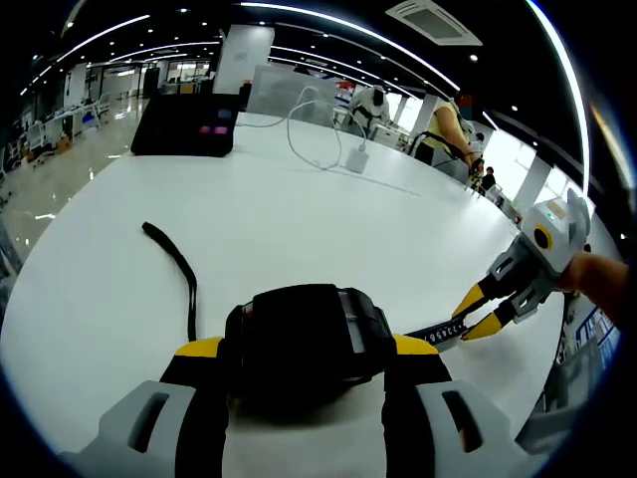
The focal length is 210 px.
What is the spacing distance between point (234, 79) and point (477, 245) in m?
5.419

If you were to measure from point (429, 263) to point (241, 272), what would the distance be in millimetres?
268

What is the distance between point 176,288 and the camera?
6.07 inches

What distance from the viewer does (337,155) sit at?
574 millimetres

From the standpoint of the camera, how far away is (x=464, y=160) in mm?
1140

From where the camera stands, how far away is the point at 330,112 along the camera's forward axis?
1.025 m

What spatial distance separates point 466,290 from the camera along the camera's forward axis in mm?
266

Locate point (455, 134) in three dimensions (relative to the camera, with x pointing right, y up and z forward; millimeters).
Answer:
(978, 726, 1062)

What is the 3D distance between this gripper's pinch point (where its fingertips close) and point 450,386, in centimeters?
8.0

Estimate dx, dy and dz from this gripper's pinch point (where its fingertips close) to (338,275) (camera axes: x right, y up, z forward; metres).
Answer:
(0.025, 0.022, 0.108)

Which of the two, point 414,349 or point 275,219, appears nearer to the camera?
point 414,349

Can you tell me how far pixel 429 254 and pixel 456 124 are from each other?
53.63 inches

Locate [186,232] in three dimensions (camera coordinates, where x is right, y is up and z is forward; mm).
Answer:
(-142, 9, 207)

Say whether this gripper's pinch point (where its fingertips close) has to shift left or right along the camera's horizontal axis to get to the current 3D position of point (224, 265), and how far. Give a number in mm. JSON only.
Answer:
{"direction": "left", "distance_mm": 89}

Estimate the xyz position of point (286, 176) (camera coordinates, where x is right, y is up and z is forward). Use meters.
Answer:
(-0.049, 0.118, 0.374)

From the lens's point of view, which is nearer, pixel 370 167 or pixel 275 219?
pixel 275 219

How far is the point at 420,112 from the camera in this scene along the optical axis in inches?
188.23

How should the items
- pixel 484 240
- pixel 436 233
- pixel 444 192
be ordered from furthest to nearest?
1. pixel 444 192
2. pixel 484 240
3. pixel 436 233

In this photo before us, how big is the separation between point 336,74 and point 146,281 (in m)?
7.023

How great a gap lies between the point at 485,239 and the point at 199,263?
720 mm

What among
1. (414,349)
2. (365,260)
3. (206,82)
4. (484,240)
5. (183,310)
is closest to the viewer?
(414,349)

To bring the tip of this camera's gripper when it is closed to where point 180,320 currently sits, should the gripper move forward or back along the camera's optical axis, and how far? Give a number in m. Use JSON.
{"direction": "forward", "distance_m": 0.019}

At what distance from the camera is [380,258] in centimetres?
26.5

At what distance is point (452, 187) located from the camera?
894 mm

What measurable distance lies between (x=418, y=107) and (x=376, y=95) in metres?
4.395

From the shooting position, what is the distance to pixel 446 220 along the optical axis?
0.467 m
